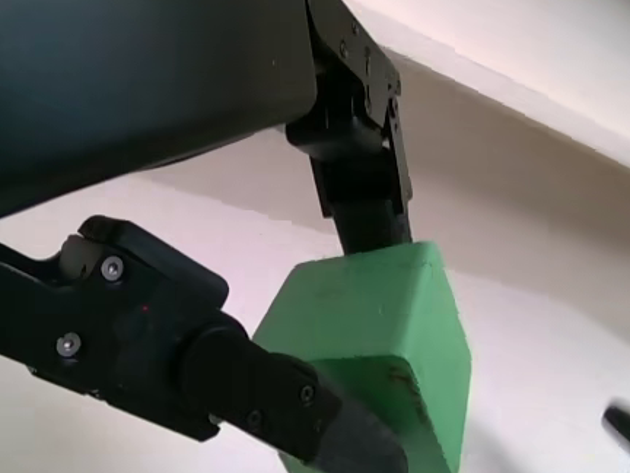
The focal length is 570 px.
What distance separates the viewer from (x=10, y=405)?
244mm

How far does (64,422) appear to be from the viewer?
0.25 m

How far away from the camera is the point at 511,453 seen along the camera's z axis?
40.2cm

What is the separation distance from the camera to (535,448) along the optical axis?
1.383ft

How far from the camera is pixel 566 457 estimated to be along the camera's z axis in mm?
430

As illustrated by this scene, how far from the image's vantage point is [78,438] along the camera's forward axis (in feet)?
0.81

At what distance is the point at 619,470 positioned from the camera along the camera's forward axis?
44.6 centimetres

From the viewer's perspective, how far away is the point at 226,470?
0.27 metres

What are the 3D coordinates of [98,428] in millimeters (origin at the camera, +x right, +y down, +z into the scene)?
(-100, 89, 256)

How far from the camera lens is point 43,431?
0.24 meters
